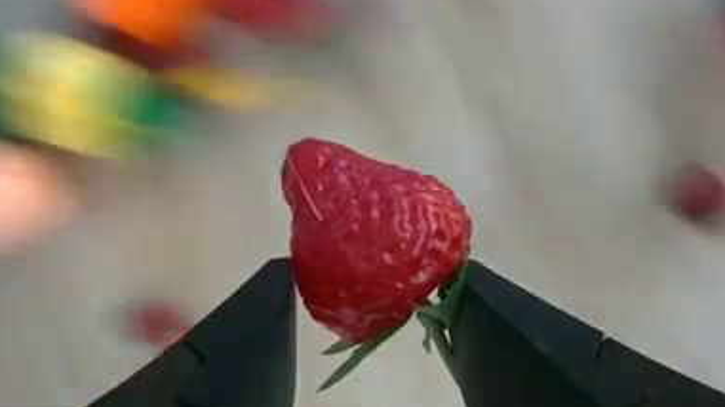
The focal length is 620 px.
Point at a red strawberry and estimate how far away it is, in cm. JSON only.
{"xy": [370, 236], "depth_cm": 9.6}
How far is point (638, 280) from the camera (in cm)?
22.9
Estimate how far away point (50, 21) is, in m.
0.312
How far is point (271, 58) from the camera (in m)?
0.273
